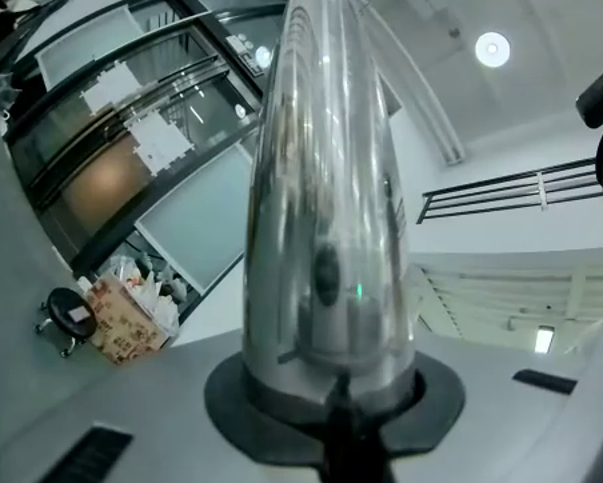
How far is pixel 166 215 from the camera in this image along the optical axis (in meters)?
1.730

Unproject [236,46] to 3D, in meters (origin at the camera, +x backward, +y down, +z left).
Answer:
(-1.738, -2.298, 0.864)

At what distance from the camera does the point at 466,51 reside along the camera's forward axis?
5.816ft

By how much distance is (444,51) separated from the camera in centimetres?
198.7

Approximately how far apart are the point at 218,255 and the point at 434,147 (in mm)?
3972

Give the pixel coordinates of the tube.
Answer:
[327,187]

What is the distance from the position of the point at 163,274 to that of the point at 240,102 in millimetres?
2006

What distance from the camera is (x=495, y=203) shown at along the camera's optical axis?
5.582 ft

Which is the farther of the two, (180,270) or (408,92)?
(408,92)

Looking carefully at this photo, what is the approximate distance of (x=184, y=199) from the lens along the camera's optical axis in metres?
1.802

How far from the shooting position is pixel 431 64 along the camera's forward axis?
7.487ft

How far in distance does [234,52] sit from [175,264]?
2.455m

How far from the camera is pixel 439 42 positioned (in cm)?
191.9

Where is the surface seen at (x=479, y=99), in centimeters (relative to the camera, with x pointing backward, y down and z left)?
(-216.9, -243.3, -307.2)

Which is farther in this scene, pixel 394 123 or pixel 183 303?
pixel 394 123

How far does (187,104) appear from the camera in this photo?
5.626 feet

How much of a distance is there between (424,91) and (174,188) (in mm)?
3898
